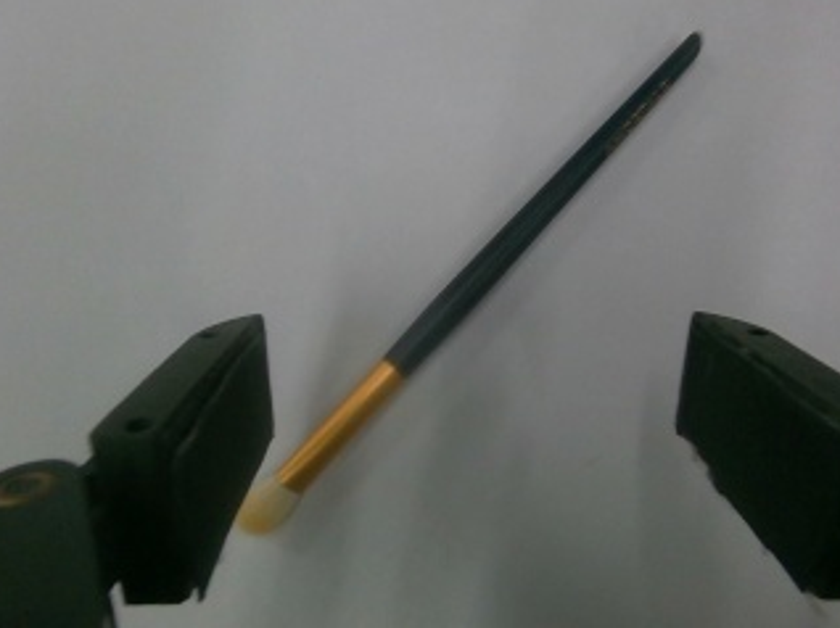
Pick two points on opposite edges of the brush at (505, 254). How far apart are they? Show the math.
Real size ~ 15.9 cm
Opposite edges: (245, 530), (699, 50)
Size in the image = sqrt((699 - 245)**2 + (530 - 50)**2) = 661 px
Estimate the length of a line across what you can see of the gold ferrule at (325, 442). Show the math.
Real size ~ 3.6 cm
Opposite edges: (286, 486), (394, 367)
Size in the image = sqrt((394 - 286)**2 + (486 - 367)**2) = 161 px
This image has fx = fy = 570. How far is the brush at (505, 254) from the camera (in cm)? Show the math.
Depth = focal length * real size / size in the image = 570 * 15.9 / 661 = 13.7 cm
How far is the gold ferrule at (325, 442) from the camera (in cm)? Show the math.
Depth = focal length * real size / size in the image = 570 * 3.6 / 161 = 12.7 cm
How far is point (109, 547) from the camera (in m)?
0.064
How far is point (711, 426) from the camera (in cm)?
8.9
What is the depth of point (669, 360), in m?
0.137
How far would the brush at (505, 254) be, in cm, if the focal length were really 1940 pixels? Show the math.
Depth = focal length * real size / size in the image = 1940 * 15.9 / 661 = 46.7 cm
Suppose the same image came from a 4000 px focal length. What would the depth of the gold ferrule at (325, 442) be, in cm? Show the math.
Depth = focal length * real size / size in the image = 4000 * 3.6 / 161 = 89.4 cm
